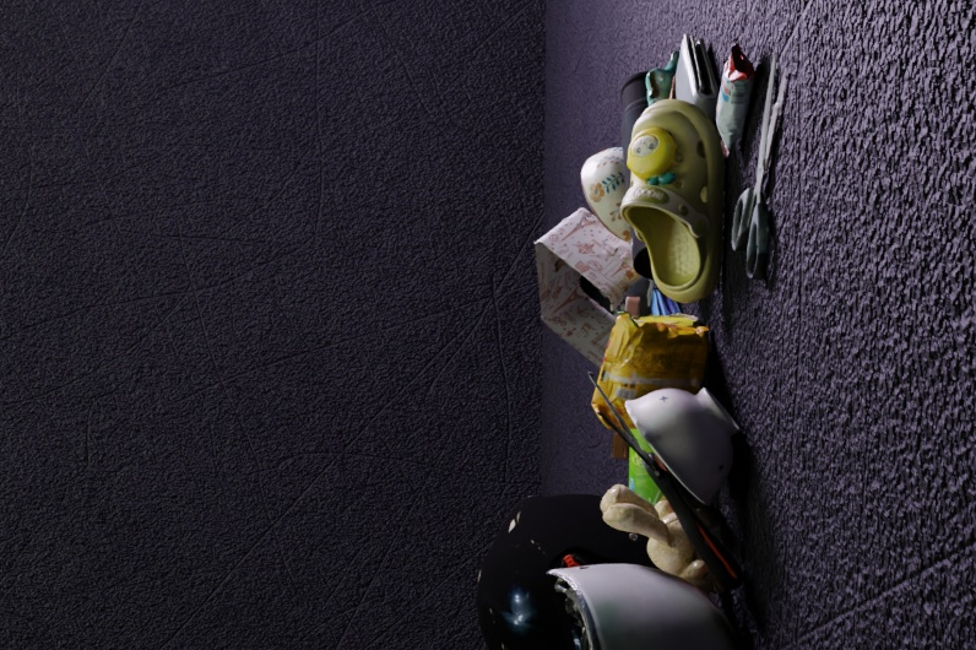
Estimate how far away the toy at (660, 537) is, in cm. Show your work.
Edge pixels: (608, 489), (719, 586)
True size parallel to the image plane ≈ 13.5 cm
Size in the image = sqrt((719 - 608)^2 + (586 - 489)^2) = 147 px
Focal length ≈ 1130 px
Distance from the camera = focal length * true size / size in the image = 1130 * 13.5 / 147 = 103.8 cm
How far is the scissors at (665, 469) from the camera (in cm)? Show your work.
Edge pixels: (598, 380), (735, 586)
True size parallel to the image plane ≈ 21.8 cm
Size in the image = sqrt((735 - 598)^2 + (586 - 380)^2) = 247 px
Distance from the camera = focal length * true size / size in the image = 1130 * 21.8 / 247 = 99.7 cm
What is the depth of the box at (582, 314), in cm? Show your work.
Edge pixels: (585, 208), (585, 359)
True size parallel to the image plane ≈ 18.1 cm
Size in the image = 359 - 208 = 151 px
Distance from the camera = focal length * true size / size in the image = 1130 * 18.1 / 151 = 135.5 cm
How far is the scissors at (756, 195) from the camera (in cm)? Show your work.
Edge pixels: (770, 59), (749, 277)
True size parallel to the image plane ≈ 17.6 cm
Size in the image = sqrt((770 - 749)^2 + (277 - 59)^2) = 219 px
Distance from the camera = focal length * true size / size in the image = 1130 * 17.6 / 219 = 90.8 cm
